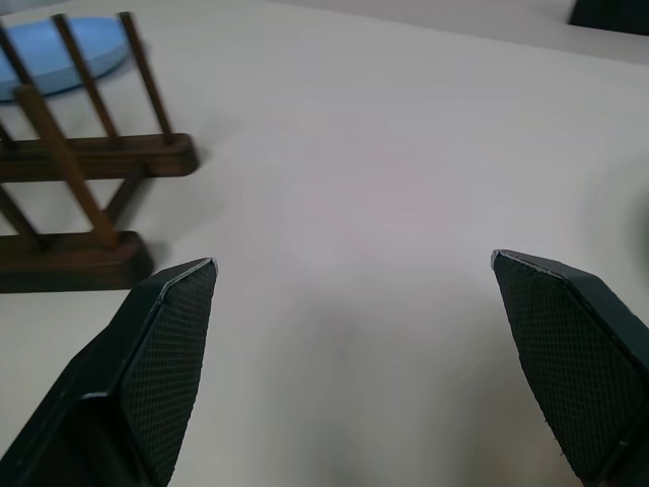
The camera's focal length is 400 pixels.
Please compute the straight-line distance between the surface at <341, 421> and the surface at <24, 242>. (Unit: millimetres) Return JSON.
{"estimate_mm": 175}

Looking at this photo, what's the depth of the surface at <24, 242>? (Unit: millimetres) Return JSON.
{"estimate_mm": 197}

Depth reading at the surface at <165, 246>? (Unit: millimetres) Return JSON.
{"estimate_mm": 220}

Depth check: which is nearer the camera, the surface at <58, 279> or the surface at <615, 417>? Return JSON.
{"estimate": "surface at <615, 417>"}

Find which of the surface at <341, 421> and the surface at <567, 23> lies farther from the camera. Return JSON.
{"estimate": "surface at <567, 23>"}

